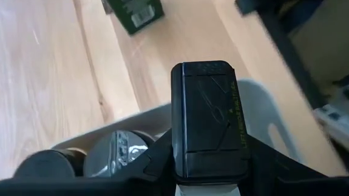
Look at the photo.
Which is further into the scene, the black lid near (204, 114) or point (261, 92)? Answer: point (261, 92)
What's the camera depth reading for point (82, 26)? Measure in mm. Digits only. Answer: 292
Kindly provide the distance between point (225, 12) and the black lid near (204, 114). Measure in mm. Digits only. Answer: 226
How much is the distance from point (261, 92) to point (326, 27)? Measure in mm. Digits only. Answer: 407
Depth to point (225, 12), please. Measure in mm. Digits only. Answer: 262
